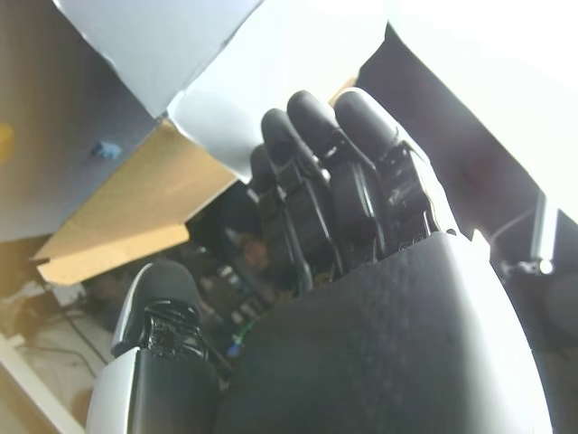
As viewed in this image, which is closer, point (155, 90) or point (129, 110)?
point (155, 90)

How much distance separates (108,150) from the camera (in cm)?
39.6

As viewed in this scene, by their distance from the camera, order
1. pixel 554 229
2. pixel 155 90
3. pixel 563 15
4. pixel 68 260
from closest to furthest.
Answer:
pixel 155 90
pixel 68 260
pixel 563 15
pixel 554 229

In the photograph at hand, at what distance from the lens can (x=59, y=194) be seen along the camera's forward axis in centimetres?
40.2

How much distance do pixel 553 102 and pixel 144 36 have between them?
45.4cm

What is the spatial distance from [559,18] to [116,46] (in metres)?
0.42

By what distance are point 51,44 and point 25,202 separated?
22.2 centimetres

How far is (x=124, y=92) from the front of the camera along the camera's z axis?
347 millimetres

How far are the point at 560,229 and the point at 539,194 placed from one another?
0.200 feet

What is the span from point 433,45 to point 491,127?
0.478 feet

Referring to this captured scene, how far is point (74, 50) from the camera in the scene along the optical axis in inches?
10.41

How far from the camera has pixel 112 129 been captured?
0.38 meters

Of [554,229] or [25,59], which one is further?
[554,229]

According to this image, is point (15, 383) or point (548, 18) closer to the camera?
point (548, 18)

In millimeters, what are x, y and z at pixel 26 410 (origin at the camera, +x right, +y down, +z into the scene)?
(-454, 287, 458)

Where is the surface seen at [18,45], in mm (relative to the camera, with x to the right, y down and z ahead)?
(-233, -149, 227)

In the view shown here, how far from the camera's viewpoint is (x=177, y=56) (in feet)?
0.48

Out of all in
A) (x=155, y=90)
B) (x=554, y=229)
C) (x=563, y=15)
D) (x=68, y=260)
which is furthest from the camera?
(x=554, y=229)

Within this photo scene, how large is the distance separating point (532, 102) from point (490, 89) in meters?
0.06

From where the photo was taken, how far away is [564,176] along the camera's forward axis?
0.41 m

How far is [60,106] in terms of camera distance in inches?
11.78

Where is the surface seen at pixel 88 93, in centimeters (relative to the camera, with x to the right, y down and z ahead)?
(-23.5, -14.7, 31.2)

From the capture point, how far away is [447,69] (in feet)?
1.41
